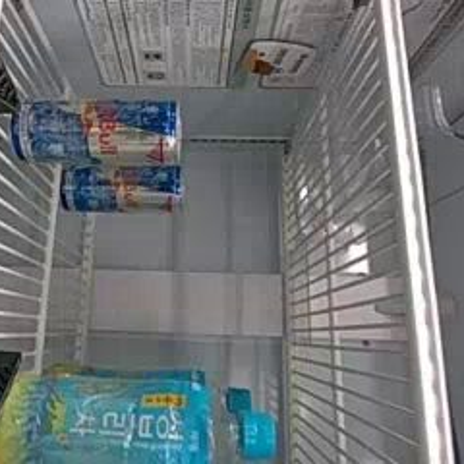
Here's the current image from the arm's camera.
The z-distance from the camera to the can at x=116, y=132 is 31.9cm.
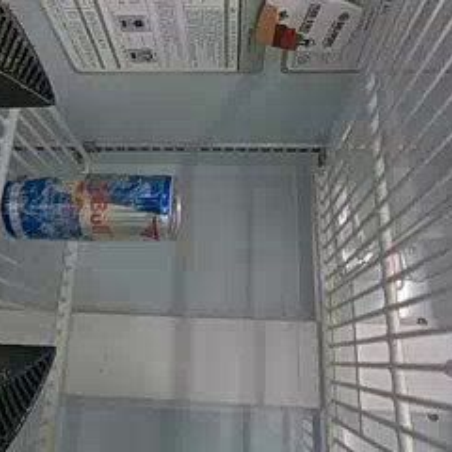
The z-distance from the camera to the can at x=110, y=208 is 30.1cm.
